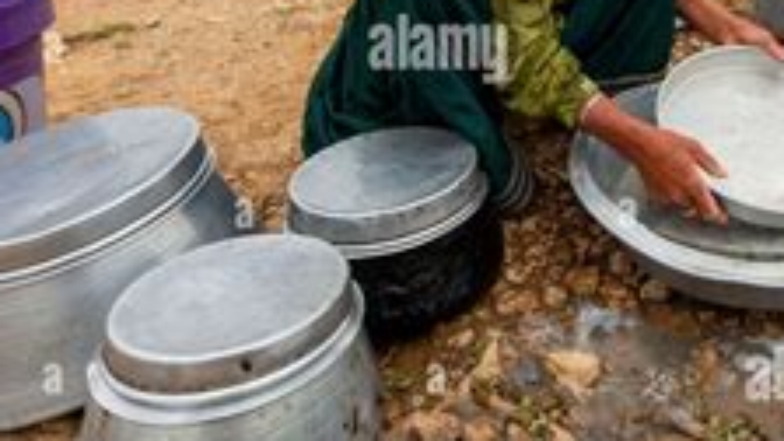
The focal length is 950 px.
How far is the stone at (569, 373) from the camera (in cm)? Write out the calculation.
Edge pixels: (544, 364), (600, 364)
Real span ≈ 10.6 cm
Span in pixels = 600 - 544 = 56 px
Depth = focal length * real span / span in pixels = 950 * 10.6 / 56 = 179.8 cm
